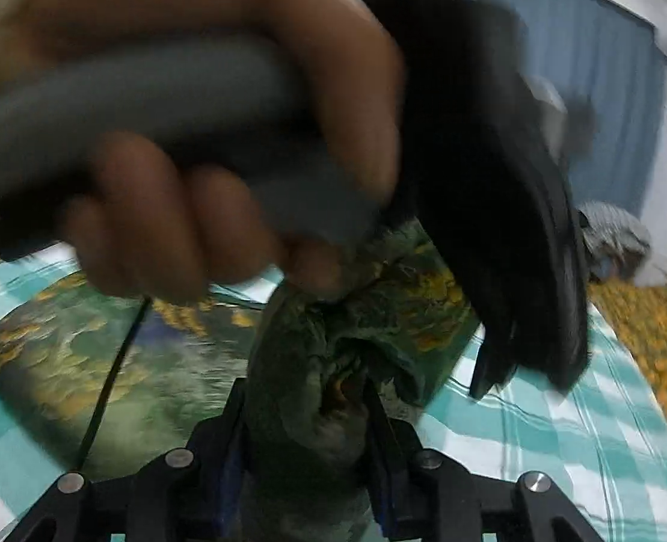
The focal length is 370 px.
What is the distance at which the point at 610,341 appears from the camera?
77.0cm

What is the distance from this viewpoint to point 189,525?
2.88 inches

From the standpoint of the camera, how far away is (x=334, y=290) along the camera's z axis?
0.10m

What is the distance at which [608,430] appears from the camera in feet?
1.40

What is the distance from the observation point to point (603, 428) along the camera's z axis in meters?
0.43

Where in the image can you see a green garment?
[308,415]

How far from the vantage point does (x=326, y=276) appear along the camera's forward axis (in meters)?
0.10

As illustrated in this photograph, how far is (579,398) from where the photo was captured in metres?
0.51
